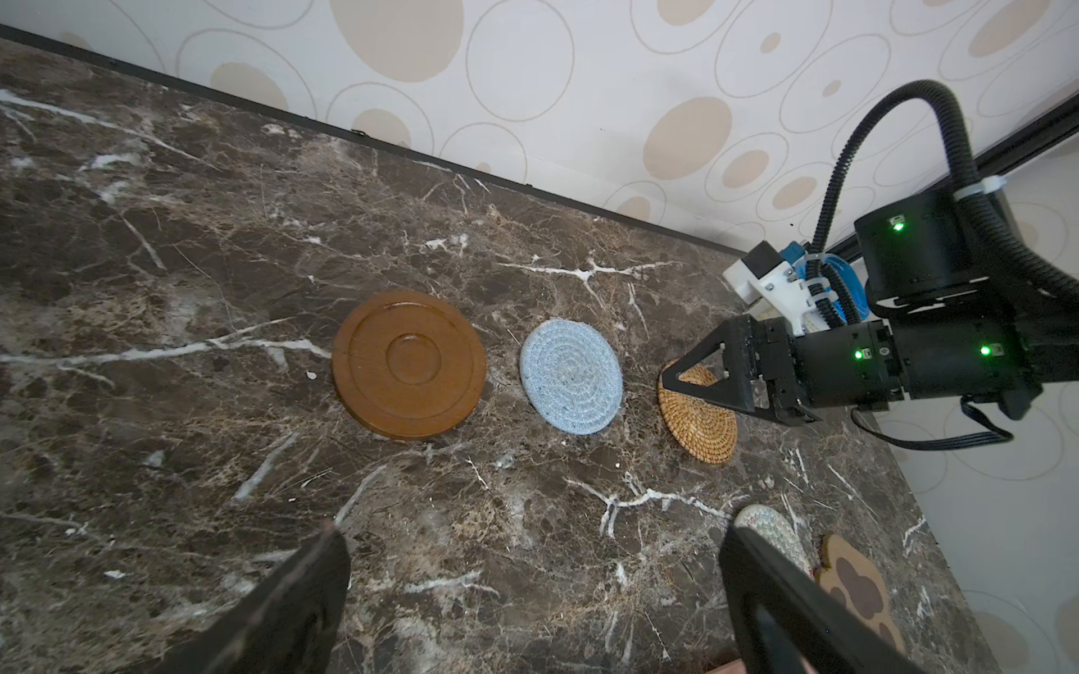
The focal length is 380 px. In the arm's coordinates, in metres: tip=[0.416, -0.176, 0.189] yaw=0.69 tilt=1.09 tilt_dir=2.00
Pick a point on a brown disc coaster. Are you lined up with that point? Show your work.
Brown disc coaster: at (409, 364)
Where the gripper would land, going straight down: (405, 574)
Error right in the picture ≈ -0.020 m
Error up in the picture ≈ 0.125 m
Picture right, in the arm's axes = (cos(yaw), sin(yaw)) = (cos(0.69), sin(0.69)) = (0.771, 0.637)
Picture up, in the arm's axes = (-sin(yaw), cos(yaw)) = (-0.637, 0.771)
Move = error right × picture right + error up × picture up = -0.020 × (0.771, 0.637) + 0.125 × (-0.637, 0.771) = (-0.095, 0.084) m
New position = tip + move = (0.416, -0.176) + (-0.095, 0.084) = (0.321, -0.092) m
Length of the move = √((-0.095)² + 0.084²) = 0.127 m
Lined up (within 0.02 m)? 0.127 ≥ 0.02, so no
